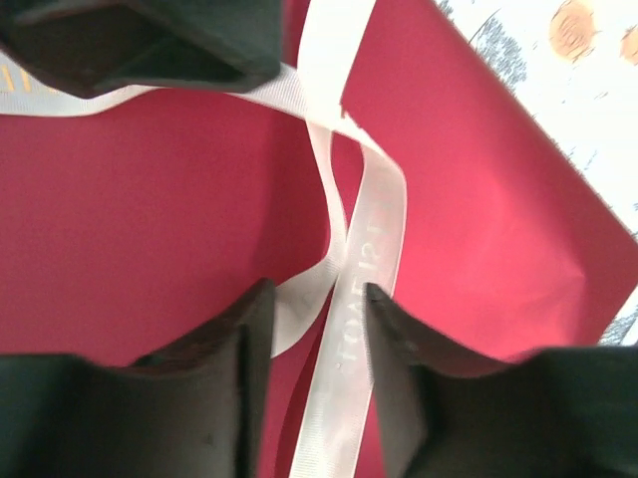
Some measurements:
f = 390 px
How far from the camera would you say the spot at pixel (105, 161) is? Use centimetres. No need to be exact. 14 centimetres, roughly.
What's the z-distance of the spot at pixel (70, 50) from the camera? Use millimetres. Around 83 millimetres.
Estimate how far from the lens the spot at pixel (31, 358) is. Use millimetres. The depth is 34 millimetres.
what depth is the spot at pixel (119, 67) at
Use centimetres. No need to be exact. 9 centimetres, roughly.
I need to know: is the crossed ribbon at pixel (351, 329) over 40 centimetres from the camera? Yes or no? No
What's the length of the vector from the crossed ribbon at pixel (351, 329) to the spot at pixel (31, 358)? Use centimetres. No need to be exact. Around 15 centimetres, point to point.
